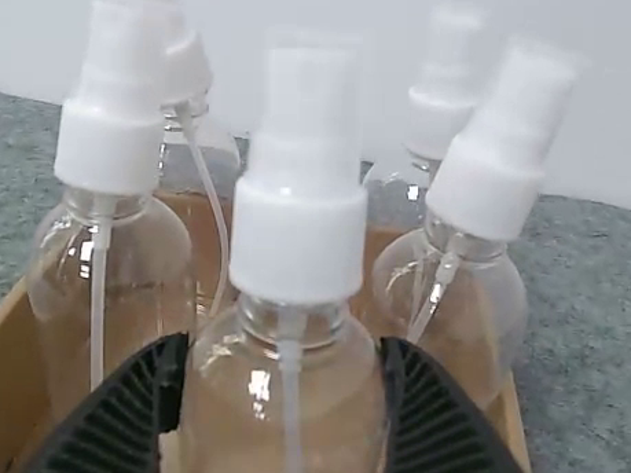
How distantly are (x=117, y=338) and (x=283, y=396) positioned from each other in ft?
0.201

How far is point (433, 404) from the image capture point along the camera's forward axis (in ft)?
0.351

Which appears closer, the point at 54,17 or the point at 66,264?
the point at 66,264

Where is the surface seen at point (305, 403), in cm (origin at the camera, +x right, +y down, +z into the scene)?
(-0.2, 2.9, 10.7)

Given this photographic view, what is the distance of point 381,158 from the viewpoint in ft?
1.253

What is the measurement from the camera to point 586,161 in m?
0.359

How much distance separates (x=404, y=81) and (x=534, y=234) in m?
0.113

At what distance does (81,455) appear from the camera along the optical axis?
8.9cm

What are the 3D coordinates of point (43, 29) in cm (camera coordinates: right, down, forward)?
(-16.7, -12.7, 37.8)

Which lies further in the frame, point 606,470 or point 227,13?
point 227,13

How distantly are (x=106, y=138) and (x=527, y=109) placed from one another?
0.084 m

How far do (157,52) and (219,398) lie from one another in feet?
0.232

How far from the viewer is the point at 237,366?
109 millimetres

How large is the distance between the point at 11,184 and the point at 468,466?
302mm

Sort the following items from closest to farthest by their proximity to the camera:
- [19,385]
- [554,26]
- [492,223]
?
[492,223] < [19,385] < [554,26]

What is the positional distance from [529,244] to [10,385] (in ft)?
0.805

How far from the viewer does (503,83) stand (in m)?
0.124

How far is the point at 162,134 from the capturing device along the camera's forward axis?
135 mm

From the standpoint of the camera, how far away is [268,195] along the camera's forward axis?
0.302ft

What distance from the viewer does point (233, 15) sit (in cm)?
35.7

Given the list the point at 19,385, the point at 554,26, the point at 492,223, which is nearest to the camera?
the point at 492,223

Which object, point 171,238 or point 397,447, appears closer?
point 397,447

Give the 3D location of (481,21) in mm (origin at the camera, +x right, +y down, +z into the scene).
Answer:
(89, -115, 332)
